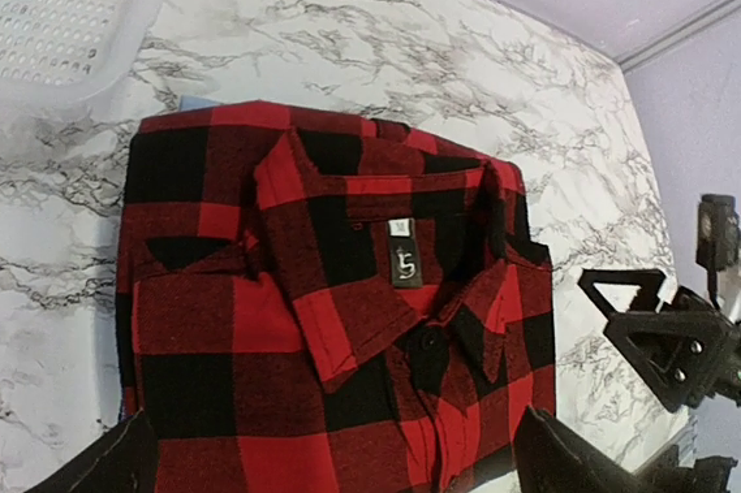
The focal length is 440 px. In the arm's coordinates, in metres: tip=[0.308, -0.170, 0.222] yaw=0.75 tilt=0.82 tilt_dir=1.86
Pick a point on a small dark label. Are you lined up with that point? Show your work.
Small dark label: at (406, 272)
Where the gripper would land if lowered straight down: (252, 401)
Gap right in the picture ≈ 0.080 m
Gap up in the picture ≈ 0.058 m
Picture right, in the arm's axes = (cos(yaw), sin(yaw)) = (cos(0.75), sin(0.75)) = (0.732, 0.682)
Picture up, in the arm's axes = (-sin(yaw), cos(yaw)) = (-0.682, 0.732)
Move = gap right · picture right + gap up · picture up = 0.080 · (0.732, 0.682) + 0.058 · (-0.682, 0.732) = (0.019, 0.097) m
New position = tip + move = (0.308, -0.170) + (0.019, 0.097) = (0.327, -0.073) m
Distance to move = √(0.019² + 0.097²) = 0.099 m
Lined up (within 0.02 m)? 0.099 ≥ 0.02, so no
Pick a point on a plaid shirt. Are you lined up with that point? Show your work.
Plaid shirt: at (305, 388)
Where the gripper would land if lowered straight down: (252, 401)
Gap right in the picture ≈ 0.021 m
Gap up in the picture ≈ 0.005 m
Picture right, in the arm's axes = (cos(yaw), sin(yaw)) = (cos(0.75), sin(0.75)) = (0.732, 0.682)
Picture up, in the arm's axes = (-sin(yaw), cos(yaw)) = (-0.682, 0.732)
Move = gap right · picture right + gap up · picture up = 0.021 · (0.732, 0.682) + 0.005 · (-0.682, 0.732) = (0.012, 0.018) m
New position = tip + move = (0.308, -0.170) + (0.012, 0.018) = (0.320, -0.152) m
Distance to move = √(0.012² + 0.018²) = 0.022 m
Lined up (within 0.02 m)? 0.022 ≥ 0.02, so no
